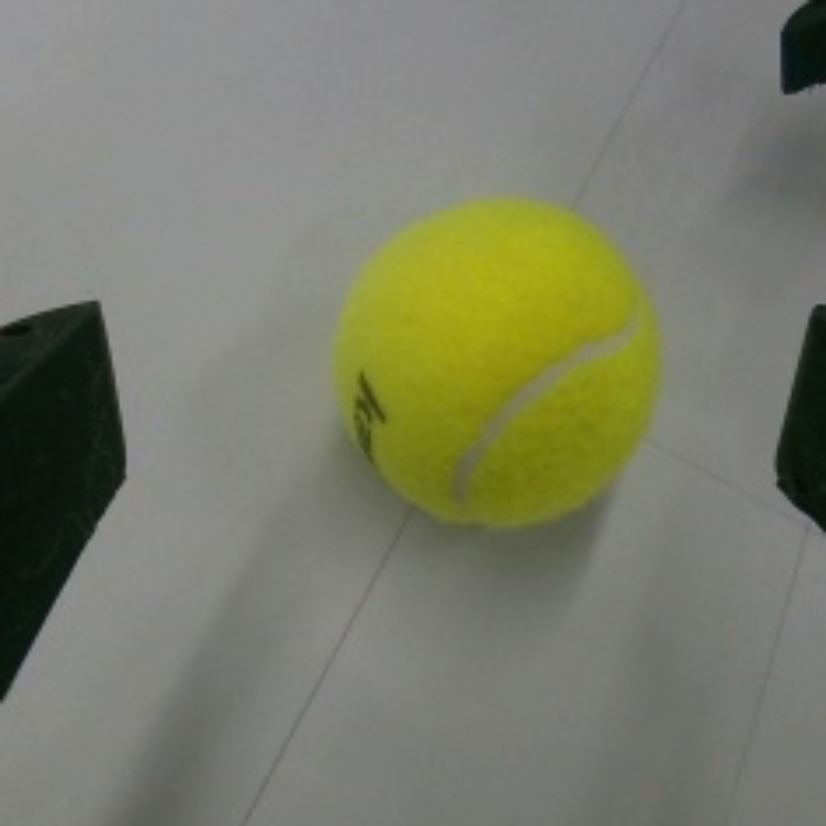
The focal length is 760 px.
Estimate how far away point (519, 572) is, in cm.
17.7
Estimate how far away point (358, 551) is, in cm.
17.2
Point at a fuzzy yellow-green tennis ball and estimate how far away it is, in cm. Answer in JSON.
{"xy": [498, 337], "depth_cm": 12.8}
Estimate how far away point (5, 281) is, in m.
0.182
